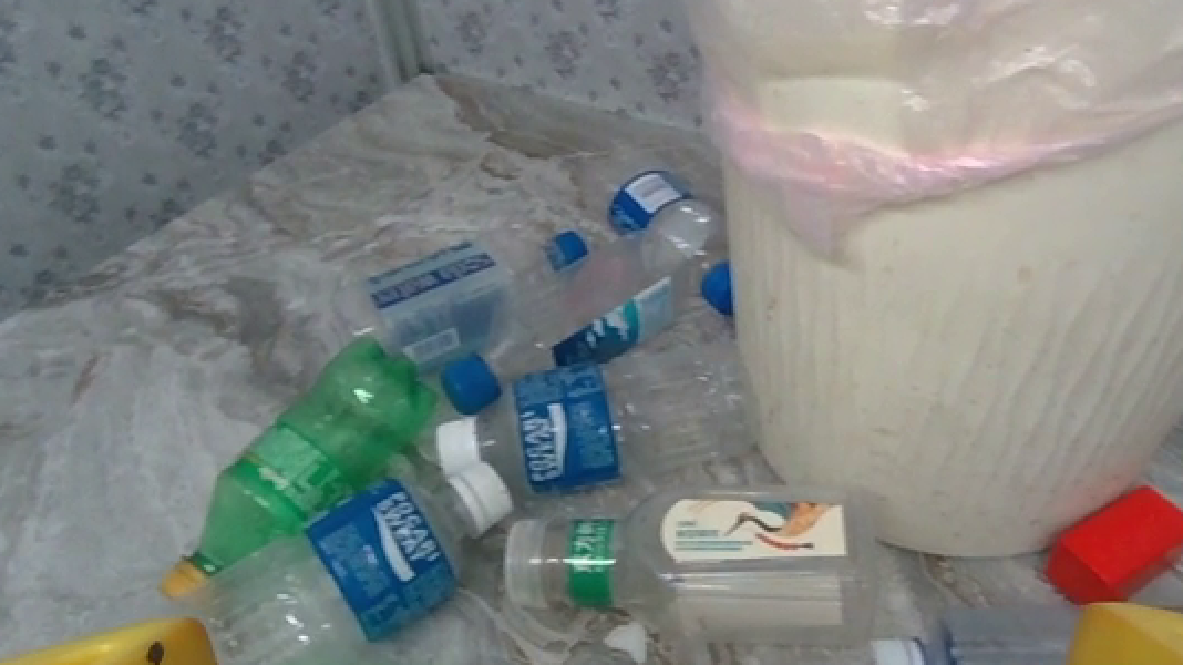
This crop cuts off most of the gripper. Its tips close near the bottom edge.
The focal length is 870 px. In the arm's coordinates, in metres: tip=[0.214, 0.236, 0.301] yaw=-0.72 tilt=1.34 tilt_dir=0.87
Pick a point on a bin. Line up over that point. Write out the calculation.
Bin: at (964, 351)
Going straight down, the gripper lands: below the image
Offset right in the image ≈ 0.111 m
Offset up in the image ≈ 0.195 m
Image right, in the arm's axes = (cos(yaw), sin(yaw)) = (cos(-0.72), sin(-0.72)) = (0.752, -0.659)
Image up, in the arm's axes = (-sin(yaw), cos(yaw)) = (0.659, 0.752)
Move = offset right × image right + offset up × image up = 0.111 × (0.752, -0.659) + 0.195 × (0.659, 0.752) = (0.212, 0.073) m
New position = tip + move = (0.214, 0.236) + (0.212, 0.073) = (0.426, 0.309) m
Distance to move = √(0.212² + 0.073²) = 0.224 m
Already lined up (within 0.02 m)? 0.224 ≥ 0.02, so no
